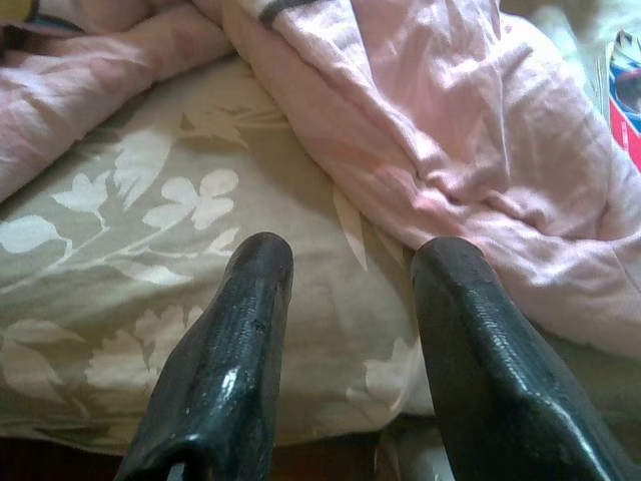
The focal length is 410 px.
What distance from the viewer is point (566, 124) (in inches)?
7.62

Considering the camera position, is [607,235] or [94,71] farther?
[94,71]

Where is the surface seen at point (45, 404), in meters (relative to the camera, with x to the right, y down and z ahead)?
(-0.158, 0.091, 0.230)

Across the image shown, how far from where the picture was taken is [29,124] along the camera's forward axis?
21.8cm

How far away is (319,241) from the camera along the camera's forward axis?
21.7 centimetres

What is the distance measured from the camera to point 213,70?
0.275m

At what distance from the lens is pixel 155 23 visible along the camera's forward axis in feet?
0.827

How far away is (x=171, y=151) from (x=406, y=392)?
195 mm

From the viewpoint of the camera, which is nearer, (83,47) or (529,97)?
(529,97)

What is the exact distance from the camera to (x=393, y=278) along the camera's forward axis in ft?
0.699

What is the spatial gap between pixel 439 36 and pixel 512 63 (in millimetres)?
41

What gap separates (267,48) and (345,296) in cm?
14.5

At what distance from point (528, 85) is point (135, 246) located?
221mm

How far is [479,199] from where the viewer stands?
0.202 m

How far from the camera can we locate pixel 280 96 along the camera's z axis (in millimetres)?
232

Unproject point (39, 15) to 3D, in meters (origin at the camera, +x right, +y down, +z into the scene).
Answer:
(-0.165, -0.136, 0.234)

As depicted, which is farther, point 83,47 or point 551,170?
point 83,47

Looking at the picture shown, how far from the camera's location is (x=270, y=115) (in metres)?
0.254

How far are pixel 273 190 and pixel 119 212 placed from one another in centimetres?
8.7

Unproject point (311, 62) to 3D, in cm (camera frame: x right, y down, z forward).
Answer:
(-0.5, -9.3, 20.4)

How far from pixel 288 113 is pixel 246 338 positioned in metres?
0.194
